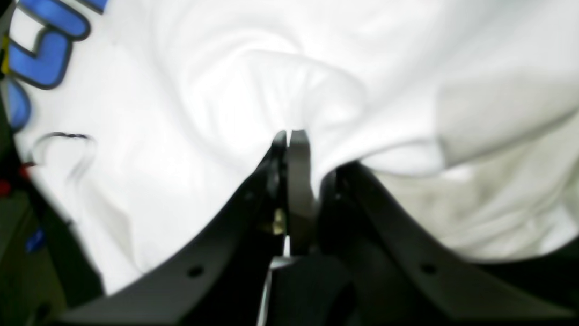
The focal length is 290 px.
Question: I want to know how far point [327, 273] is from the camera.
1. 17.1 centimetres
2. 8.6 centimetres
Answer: 1. 17.1 centimetres

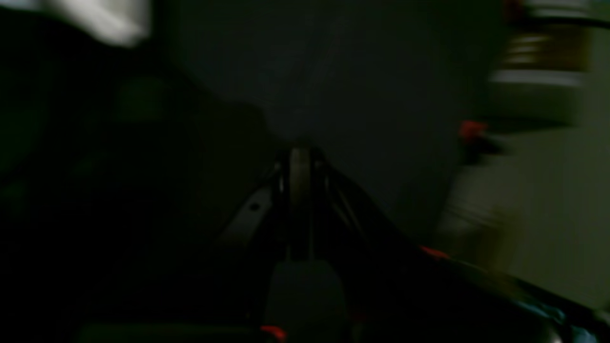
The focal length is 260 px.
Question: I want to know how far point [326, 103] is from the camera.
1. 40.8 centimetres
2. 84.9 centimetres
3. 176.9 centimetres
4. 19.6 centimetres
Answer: 4. 19.6 centimetres

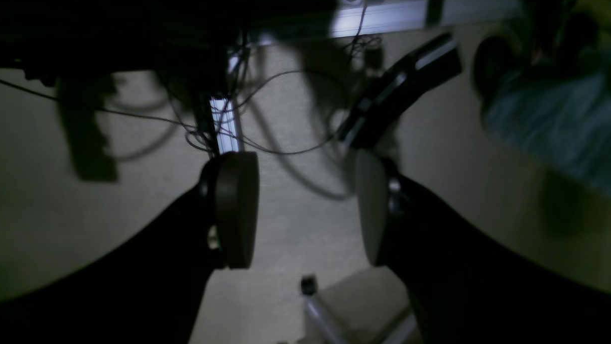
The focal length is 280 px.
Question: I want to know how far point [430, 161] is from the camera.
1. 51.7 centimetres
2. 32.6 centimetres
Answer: 2. 32.6 centimetres

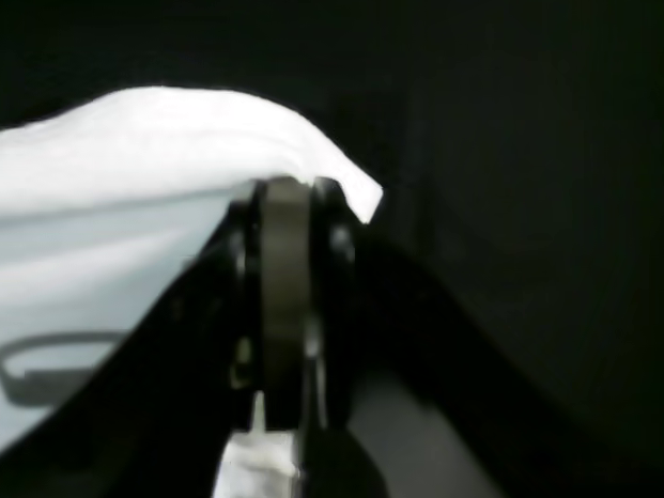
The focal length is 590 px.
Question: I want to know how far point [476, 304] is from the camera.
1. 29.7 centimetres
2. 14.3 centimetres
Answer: 1. 29.7 centimetres

